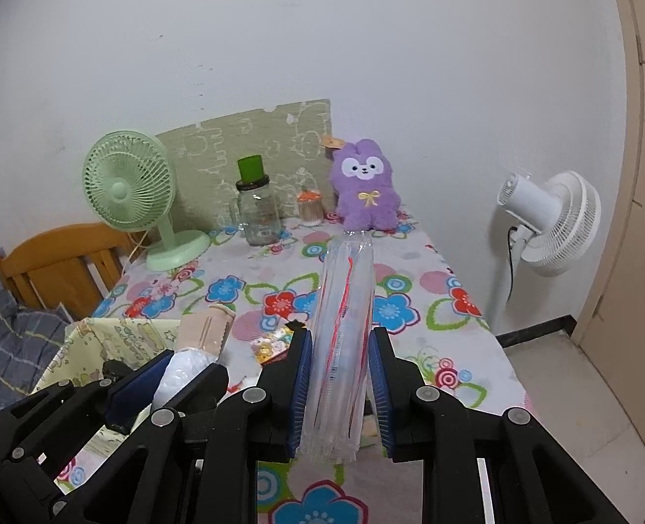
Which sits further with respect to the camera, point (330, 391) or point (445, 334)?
point (445, 334)

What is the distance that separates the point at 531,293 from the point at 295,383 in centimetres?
120.1

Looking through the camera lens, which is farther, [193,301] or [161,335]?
[193,301]

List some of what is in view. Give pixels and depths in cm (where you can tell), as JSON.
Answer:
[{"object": "box", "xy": [121, 332], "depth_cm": 30.9}, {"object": "white fan", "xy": [551, 219], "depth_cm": 56.5}, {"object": "clear packet", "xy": [344, 317]}, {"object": "bench", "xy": [439, 317], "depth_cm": 38.3}, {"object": "white pack", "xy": [182, 374], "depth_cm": 12.8}]

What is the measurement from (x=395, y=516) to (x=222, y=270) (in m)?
0.509

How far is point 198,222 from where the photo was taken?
0.759m

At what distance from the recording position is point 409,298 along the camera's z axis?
42.7 centimetres

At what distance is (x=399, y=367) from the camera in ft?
0.297

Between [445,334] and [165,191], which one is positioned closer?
[445,334]

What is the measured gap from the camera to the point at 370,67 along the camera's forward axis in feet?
1.907

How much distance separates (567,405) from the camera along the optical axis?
0.781 metres

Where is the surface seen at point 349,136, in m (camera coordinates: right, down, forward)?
(0.062, -0.296, 0.668)

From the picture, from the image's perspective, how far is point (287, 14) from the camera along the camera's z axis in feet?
1.658

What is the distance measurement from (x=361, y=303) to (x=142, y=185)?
0.526 meters

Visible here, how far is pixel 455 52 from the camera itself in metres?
0.551

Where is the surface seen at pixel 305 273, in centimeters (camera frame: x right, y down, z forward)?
(-3.0, 2.1, 52.4)

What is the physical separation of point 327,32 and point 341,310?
26.68 inches

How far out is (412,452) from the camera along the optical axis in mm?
64
